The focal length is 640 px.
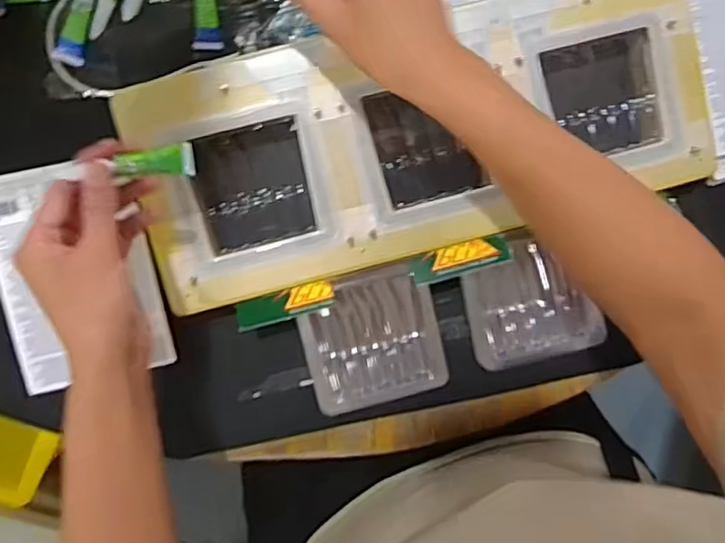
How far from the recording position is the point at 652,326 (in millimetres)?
380

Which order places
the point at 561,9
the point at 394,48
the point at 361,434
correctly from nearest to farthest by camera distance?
the point at 394,48 → the point at 561,9 → the point at 361,434

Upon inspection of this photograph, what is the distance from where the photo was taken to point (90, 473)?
1.192 feet

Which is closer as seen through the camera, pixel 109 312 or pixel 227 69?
pixel 109 312

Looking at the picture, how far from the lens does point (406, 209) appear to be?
47.6 cm

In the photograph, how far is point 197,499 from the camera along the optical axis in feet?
2.735

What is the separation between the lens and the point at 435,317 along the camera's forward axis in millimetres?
497

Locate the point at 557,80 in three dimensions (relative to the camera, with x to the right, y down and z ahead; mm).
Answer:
(146, -143, 470)

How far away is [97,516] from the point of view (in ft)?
1.191

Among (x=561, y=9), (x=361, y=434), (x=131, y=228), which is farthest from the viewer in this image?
(x=361, y=434)

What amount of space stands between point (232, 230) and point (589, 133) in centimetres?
28.3

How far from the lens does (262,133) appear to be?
466 millimetres

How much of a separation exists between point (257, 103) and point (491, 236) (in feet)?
0.646

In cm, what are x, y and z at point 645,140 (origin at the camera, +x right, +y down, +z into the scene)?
(21.8, -10.1, 48.4)

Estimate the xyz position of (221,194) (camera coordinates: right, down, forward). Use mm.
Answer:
(-104, -58, 469)

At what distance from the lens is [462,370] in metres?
0.524

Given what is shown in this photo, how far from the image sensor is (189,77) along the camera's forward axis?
453 millimetres

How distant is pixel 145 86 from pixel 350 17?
17.7 cm

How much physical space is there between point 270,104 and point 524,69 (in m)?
0.188

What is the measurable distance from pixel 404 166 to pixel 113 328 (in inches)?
9.09

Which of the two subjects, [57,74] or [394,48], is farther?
[57,74]

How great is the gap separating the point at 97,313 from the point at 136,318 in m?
0.024
